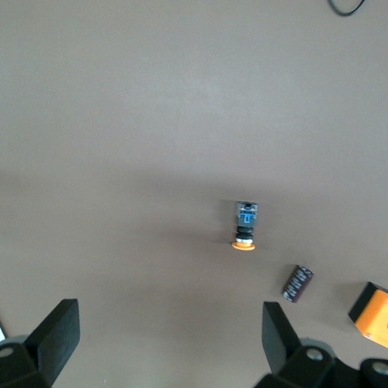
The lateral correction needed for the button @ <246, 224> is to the right.
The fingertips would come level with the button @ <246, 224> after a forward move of 35.7 cm.
